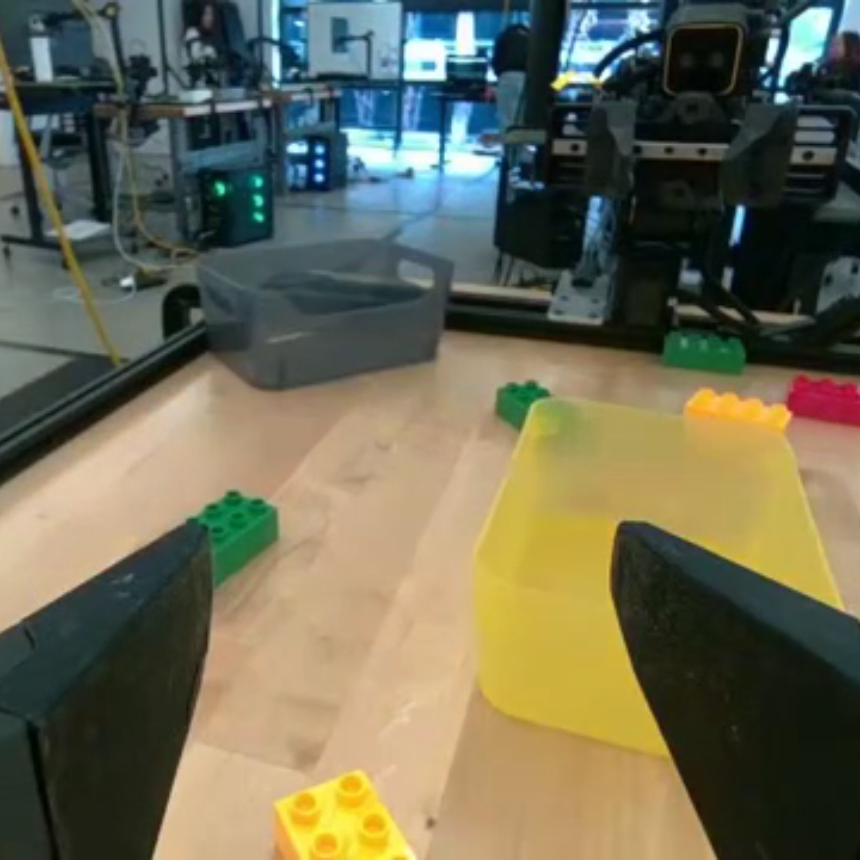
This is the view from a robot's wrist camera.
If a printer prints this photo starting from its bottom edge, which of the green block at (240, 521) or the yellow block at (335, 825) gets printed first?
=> the yellow block
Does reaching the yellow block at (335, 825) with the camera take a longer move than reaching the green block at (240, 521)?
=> no
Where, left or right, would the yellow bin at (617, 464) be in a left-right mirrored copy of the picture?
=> left
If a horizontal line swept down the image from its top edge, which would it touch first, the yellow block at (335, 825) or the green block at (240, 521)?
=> the green block
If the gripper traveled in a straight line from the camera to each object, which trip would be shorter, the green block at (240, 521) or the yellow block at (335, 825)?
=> the yellow block
